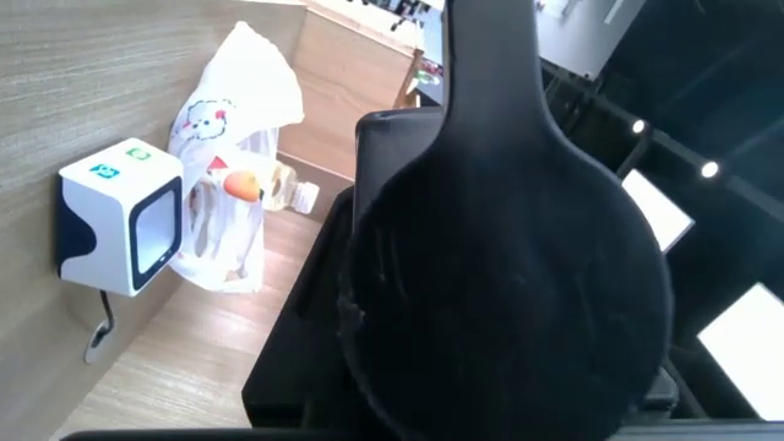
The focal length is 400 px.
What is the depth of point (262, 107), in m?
0.47
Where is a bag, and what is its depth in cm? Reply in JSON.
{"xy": [243, 103], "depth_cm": 46.3}
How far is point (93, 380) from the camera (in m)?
0.48
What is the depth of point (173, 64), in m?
0.39
